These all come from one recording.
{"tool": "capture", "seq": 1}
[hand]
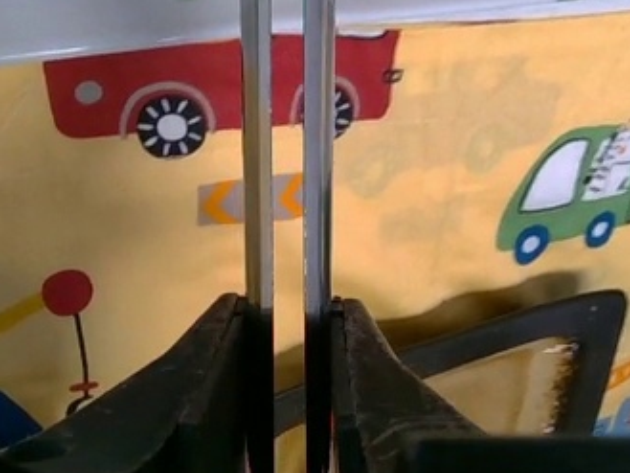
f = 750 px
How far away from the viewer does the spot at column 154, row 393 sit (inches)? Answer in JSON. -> {"answer_in": 3.7}
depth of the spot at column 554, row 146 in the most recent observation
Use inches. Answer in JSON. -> {"answer_in": 11.2}
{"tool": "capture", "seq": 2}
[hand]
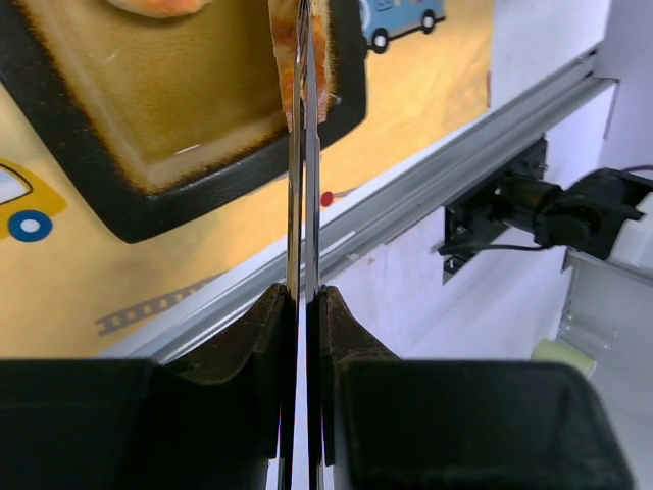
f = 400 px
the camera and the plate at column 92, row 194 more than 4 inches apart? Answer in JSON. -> {"answer": true}
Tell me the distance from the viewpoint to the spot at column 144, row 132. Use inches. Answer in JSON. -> {"answer_in": 8.7}
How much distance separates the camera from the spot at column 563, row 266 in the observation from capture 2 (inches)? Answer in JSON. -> {"answer_in": 31.6}
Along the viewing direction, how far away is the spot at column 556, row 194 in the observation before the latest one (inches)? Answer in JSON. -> {"answer_in": 11.8}
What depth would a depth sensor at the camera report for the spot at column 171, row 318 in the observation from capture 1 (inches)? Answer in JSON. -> {"answer_in": 9.0}
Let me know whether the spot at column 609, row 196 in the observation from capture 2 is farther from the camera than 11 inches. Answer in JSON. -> {"answer": true}
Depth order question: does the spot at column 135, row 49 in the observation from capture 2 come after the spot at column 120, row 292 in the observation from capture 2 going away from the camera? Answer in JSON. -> {"answer": false}
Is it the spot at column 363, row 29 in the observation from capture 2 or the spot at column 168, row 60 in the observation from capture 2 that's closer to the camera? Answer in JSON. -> {"answer": "spot at column 168, row 60 in the observation from capture 2"}
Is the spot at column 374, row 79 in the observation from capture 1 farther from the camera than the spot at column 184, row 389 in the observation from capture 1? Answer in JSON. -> {"answer": true}
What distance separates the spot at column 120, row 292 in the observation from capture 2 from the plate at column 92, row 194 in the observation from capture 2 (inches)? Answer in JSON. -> {"answer_in": 3.1}
